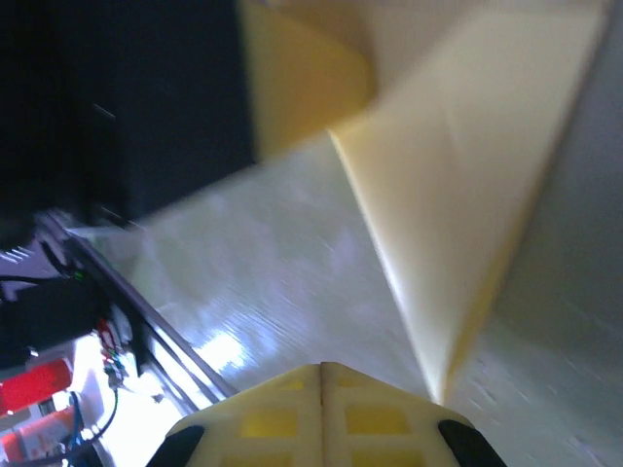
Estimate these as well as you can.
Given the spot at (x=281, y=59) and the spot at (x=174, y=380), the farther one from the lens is the spot at (x=174, y=380).
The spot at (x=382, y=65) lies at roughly 4.1 in from the camera.
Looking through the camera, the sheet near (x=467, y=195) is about 3.7 in away.
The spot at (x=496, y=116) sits 3.4 in from the camera.
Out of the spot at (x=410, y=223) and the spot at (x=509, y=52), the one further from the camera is the spot at (x=410, y=223).
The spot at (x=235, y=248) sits 7.1 in from the camera.
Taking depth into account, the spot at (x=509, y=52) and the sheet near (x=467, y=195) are 1.3 in apart.
